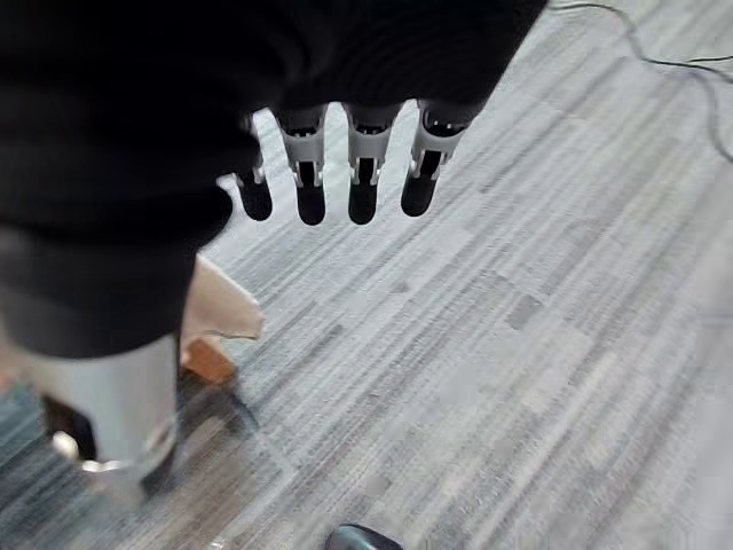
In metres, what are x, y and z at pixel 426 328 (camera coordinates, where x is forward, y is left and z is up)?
(0.643, -0.122, -0.059)

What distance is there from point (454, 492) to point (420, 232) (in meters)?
0.455

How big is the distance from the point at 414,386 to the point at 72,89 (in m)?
0.584

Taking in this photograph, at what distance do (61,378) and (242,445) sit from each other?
0.488 meters

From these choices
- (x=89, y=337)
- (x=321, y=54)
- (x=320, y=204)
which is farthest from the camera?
(x=320, y=204)

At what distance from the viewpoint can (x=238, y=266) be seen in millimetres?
685

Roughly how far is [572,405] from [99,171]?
67.4 cm

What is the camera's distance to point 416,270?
683mm

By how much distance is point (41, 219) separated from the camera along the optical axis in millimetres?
97

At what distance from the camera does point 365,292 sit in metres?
0.671

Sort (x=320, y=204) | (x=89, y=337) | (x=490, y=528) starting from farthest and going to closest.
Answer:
1. (x=490, y=528)
2. (x=320, y=204)
3. (x=89, y=337)

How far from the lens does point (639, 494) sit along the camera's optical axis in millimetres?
527

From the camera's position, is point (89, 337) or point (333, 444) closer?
point (89, 337)

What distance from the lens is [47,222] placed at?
0.321ft

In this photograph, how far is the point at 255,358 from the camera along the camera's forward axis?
0.620 meters

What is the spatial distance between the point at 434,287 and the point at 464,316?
7.7 centimetres

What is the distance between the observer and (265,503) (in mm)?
543

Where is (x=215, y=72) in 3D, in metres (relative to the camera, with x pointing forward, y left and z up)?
(0.064, 0.026, 0.040)

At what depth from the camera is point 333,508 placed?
21.21 inches

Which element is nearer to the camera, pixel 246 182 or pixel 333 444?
pixel 246 182

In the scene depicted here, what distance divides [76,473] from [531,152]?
1.020 m

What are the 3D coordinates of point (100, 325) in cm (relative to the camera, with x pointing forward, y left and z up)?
(12.4, 8.9, -1.0)
